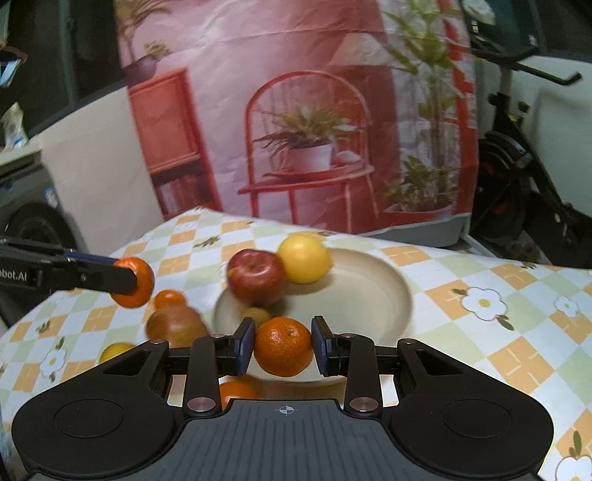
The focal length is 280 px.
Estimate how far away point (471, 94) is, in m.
0.758
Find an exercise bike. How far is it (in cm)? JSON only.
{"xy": [510, 166], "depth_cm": 77.5}
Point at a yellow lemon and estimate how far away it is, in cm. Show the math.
Pixel: (307, 261)
Edges: (295, 235), (315, 281)
Apparent size = √((315 − 295)² + (281 − 235)²) = 50 px
Actual size ≈ 5.7 cm
Distance from the camera = focal length × actual size ÷ apparent size = 280 × 5.7 ÷ 50 = 31.9 cm
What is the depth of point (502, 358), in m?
0.176
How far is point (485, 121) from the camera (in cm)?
83.9
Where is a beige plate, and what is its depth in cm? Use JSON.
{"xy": [365, 298], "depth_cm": 28.3}
